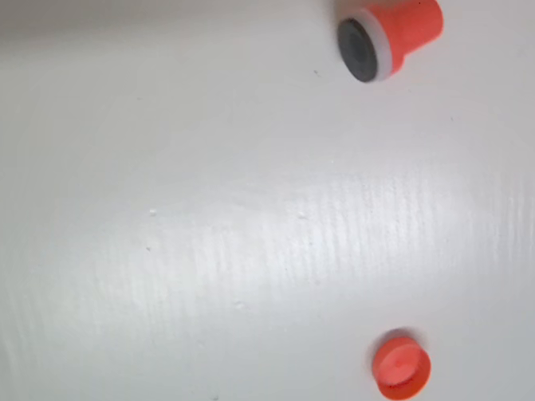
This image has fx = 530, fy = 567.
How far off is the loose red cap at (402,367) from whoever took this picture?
24.5 centimeters
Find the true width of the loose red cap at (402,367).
2.6 centimeters
